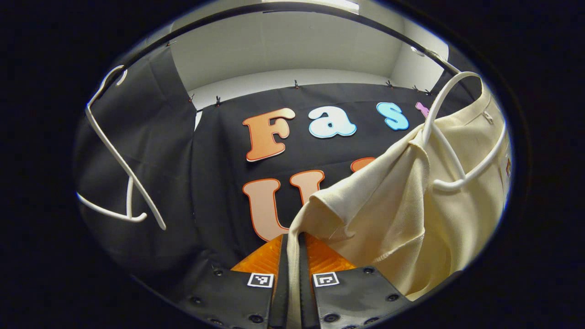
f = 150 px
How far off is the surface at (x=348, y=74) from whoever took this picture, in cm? 153.0 centimetres.
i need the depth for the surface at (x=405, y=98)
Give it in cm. About 70.0 centimetres.
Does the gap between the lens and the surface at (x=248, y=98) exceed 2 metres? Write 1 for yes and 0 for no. 0
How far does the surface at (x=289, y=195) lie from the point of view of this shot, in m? 0.547 metres or so.
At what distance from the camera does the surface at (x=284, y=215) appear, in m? 0.513 metres from the camera.
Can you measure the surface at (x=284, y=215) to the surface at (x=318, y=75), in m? They're about 1.823 metres apart.
